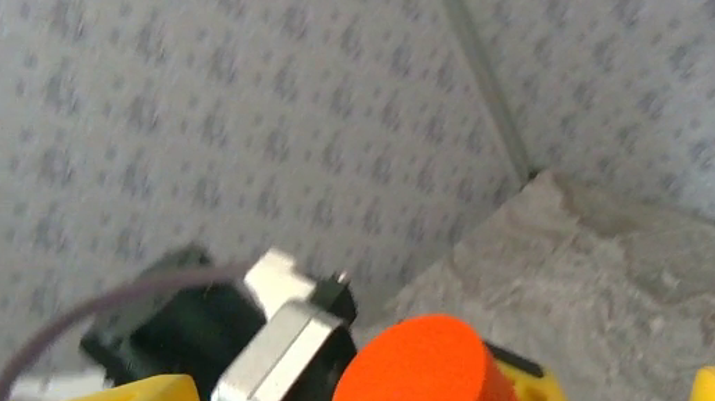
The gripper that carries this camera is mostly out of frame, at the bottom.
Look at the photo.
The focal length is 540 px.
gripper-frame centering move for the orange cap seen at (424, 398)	Left 0.5 centimetres / down 4.2 centimetres.
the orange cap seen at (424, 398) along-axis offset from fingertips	4.0 centimetres.
